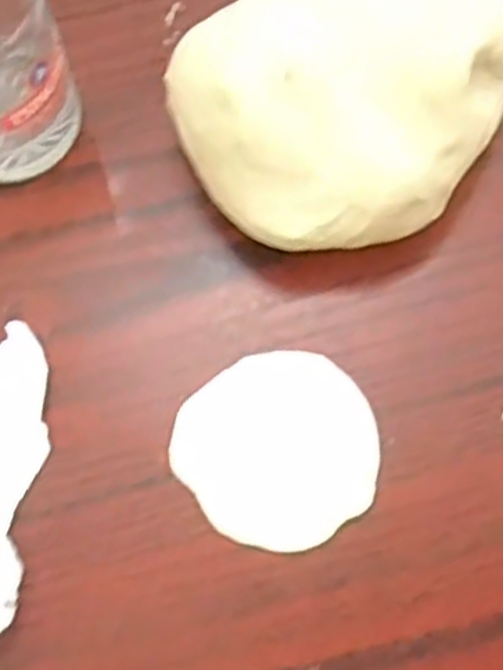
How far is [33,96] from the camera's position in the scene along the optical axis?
34.3cm

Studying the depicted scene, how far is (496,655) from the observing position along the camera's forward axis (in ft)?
1.052

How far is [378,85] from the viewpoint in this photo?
325 mm

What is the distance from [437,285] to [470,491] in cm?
8.2

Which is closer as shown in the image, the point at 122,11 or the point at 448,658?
the point at 448,658

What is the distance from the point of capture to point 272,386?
351mm

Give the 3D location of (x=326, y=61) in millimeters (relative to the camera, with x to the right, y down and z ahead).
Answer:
(27, -100, 326)

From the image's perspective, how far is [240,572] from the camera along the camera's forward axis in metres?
0.330

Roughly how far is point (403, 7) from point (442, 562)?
0.210 m

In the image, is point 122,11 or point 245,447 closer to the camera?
point 245,447

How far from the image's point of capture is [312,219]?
0.336 meters

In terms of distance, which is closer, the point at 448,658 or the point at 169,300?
the point at 448,658

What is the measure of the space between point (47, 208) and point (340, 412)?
148 mm

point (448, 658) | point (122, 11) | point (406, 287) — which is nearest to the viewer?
point (448, 658)

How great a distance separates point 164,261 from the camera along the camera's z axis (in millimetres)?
370

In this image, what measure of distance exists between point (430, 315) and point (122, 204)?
5.32 inches

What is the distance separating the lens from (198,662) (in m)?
0.323

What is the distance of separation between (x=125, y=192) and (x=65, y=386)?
8.6 centimetres

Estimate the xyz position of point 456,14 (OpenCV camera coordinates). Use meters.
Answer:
(0.079, -0.124, 0.341)

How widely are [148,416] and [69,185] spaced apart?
10.7cm

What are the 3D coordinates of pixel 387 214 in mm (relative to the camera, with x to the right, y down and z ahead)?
(51, -45, 335)

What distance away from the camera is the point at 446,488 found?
339mm

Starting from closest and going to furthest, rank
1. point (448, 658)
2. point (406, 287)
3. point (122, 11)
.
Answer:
point (448, 658), point (406, 287), point (122, 11)
